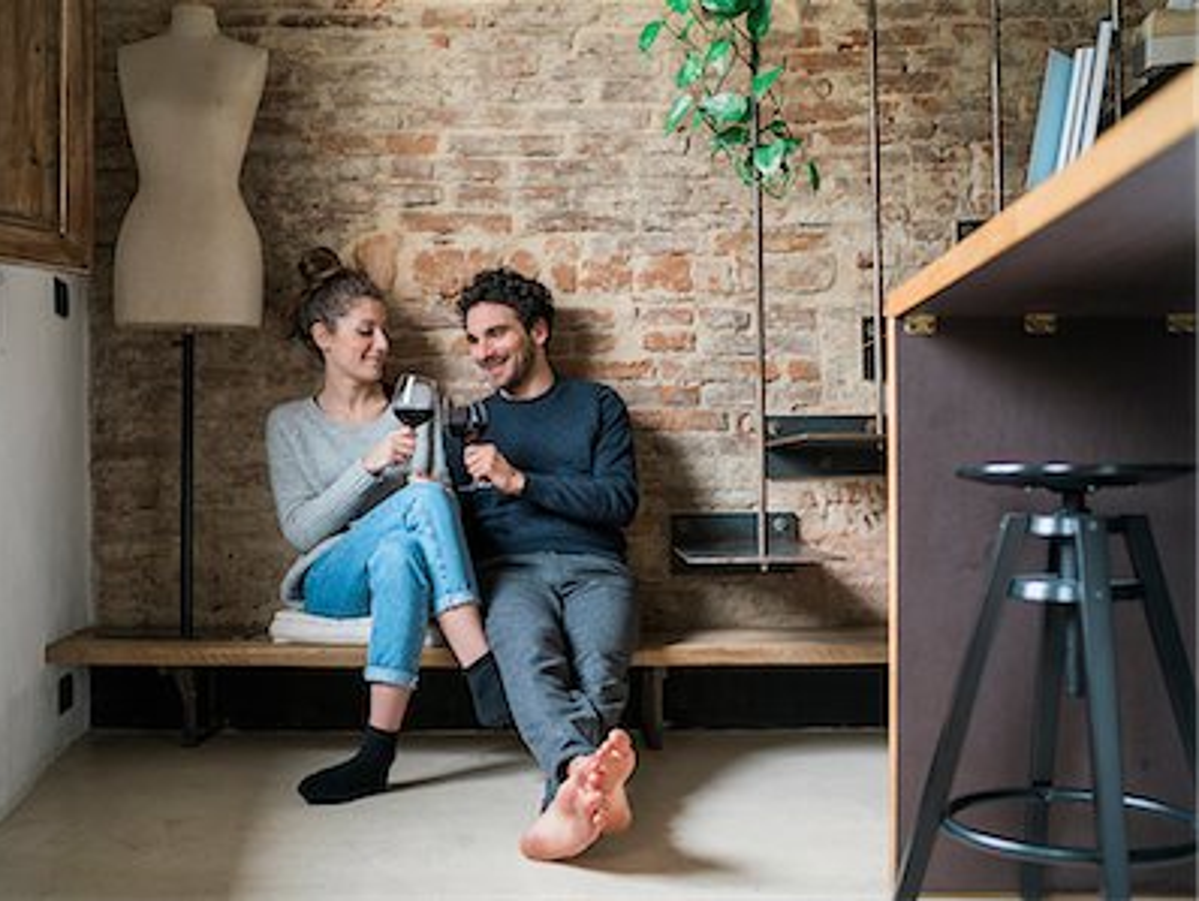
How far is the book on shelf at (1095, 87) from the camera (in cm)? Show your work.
Endpoints: (1108, 20), (1085, 152)
Actual span ≈ 22.8 cm
Span in the image = sqrt((1108 - 1085)^2 + (152 - 20)^2) = 134 px
Focal length ≈ 1280 px
Depth = focal length * actual span / span in the image = 1280 * 22.8 / 134 = 217.8 cm
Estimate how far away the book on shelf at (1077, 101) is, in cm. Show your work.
Endpoints: (1083, 46), (1063, 167)
Actual span ≈ 21.2 cm
Span in the image = sqrt((1083 - 1063)^2 + (167 - 46)^2) = 123 px
Depth = focal length * actual span / span in the image = 1280 * 21.2 / 123 = 220.6 cm
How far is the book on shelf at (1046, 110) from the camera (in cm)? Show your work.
Endpoints: (1056, 48), (1033, 188)
Actual span ≈ 25.1 cm
Span in the image = sqrt((1056 - 1033)^2 + (188 - 48)^2) = 142 px
Depth = focal length * actual span / span in the image = 1280 * 25.1 / 142 = 226.3 cm
